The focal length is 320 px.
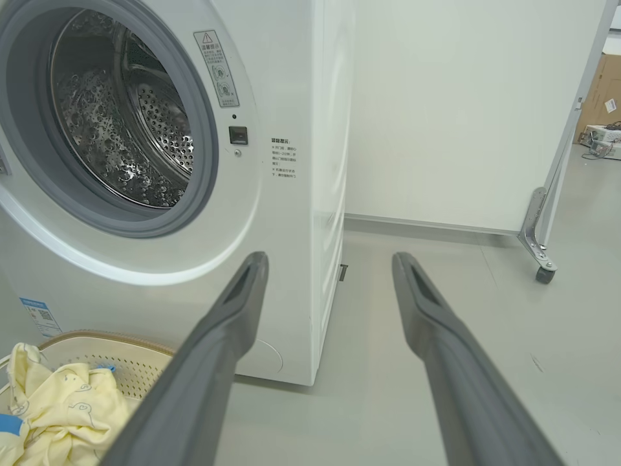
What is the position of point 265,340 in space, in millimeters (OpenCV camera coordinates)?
(-75, 175, 510)

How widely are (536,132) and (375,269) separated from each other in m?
0.57

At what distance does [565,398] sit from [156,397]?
762mm

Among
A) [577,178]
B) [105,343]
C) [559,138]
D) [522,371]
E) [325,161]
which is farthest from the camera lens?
[577,178]

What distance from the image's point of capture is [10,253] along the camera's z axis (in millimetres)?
526

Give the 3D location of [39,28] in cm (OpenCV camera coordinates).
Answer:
(-34.7, -26.3, 41.4)

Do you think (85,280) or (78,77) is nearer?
(85,280)

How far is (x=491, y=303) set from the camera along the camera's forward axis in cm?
79.5

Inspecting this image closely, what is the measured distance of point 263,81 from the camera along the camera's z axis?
33.6 cm

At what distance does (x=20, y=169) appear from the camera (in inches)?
18.68

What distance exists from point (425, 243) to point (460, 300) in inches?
12.05

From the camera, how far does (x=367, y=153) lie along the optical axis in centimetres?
96.5

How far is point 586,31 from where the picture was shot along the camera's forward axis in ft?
2.40

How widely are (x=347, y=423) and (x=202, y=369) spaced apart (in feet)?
1.80

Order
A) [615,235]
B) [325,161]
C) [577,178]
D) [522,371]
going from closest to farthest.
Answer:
[325,161] → [522,371] → [615,235] → [577,178]

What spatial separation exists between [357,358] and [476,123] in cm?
69.9

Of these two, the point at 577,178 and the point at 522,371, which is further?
the point at 577,178

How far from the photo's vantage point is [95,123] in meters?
0.68

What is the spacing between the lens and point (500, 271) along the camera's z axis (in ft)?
3.04

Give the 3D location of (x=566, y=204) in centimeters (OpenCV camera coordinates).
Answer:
(114.9, -13.1, 139.1)

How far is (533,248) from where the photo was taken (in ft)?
3.07

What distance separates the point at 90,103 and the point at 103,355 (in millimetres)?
503

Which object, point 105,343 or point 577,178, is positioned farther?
point 577,178
